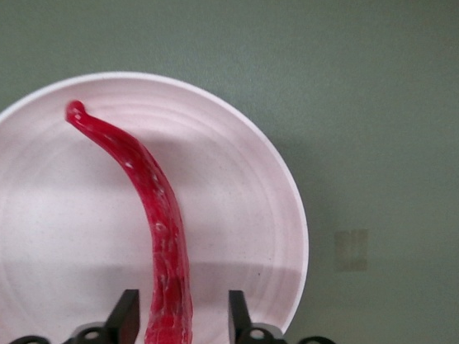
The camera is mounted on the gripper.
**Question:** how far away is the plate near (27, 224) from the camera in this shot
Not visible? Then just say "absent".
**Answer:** Somewhere near 18.5 cm.

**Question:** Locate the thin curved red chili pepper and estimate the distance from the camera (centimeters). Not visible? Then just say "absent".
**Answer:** (167, 234), 16.9 cm

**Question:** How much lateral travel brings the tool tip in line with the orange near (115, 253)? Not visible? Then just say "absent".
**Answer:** absent

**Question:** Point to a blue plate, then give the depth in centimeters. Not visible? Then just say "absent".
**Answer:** absent

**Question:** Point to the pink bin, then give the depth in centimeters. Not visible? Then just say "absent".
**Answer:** absent

